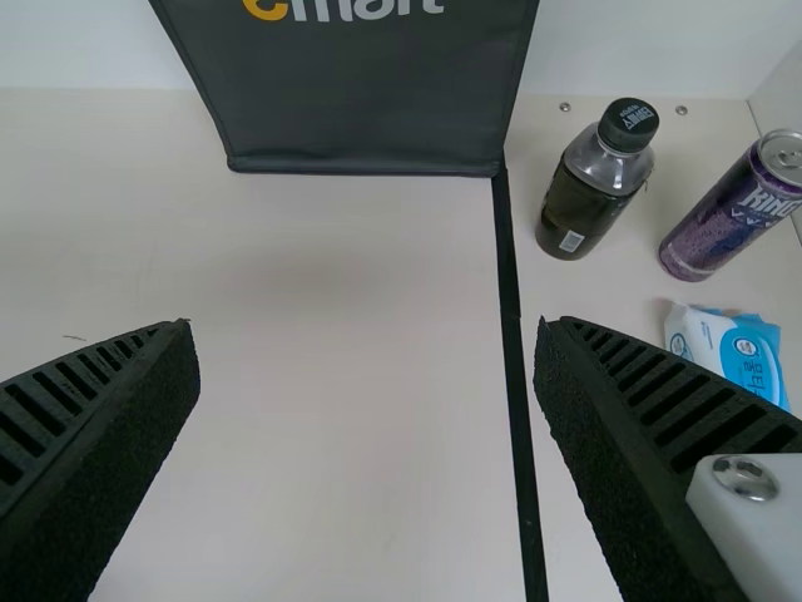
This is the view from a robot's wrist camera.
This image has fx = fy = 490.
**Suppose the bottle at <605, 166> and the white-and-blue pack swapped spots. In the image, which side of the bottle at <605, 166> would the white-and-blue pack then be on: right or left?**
left

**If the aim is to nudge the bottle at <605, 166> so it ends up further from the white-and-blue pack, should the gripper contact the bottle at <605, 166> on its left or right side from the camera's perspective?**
right

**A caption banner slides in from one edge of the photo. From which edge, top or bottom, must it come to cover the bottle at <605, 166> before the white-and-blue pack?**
top

